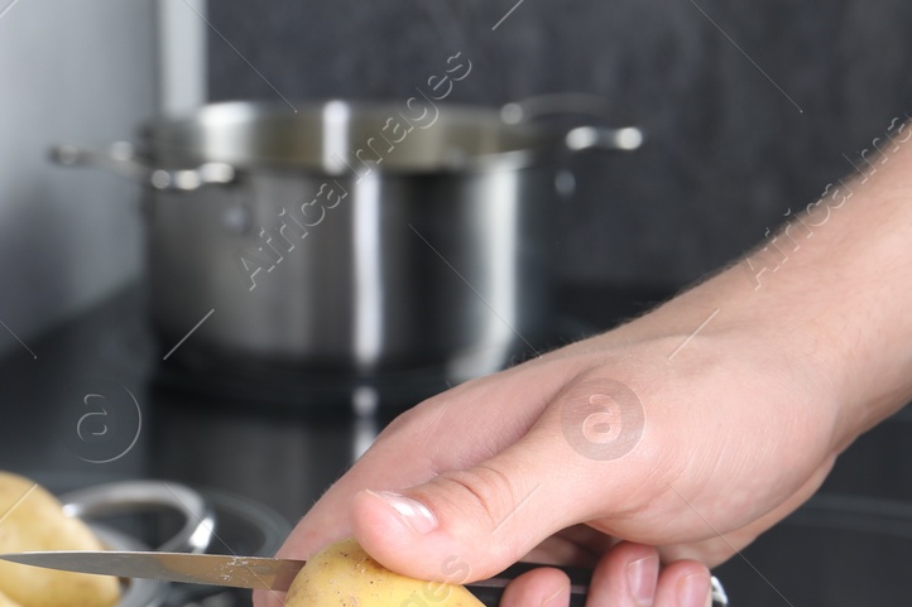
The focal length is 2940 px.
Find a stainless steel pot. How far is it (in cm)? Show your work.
Location: (350, 231)
Opposite edges: (63, 162), (637, 145)
Size in the image = √((637 − 63)² + (162 − 145)²) = 574 px
True size ≈ 27.8 cm
Distance = focal length × true size ÷ size in the image = 2940 × 27.8 ÷ 574 = 142.4 cm
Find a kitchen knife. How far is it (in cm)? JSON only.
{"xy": [246, 569], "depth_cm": 81.3}
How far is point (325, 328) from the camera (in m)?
1.427
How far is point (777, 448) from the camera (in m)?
0.872
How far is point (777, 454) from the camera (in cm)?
87.4
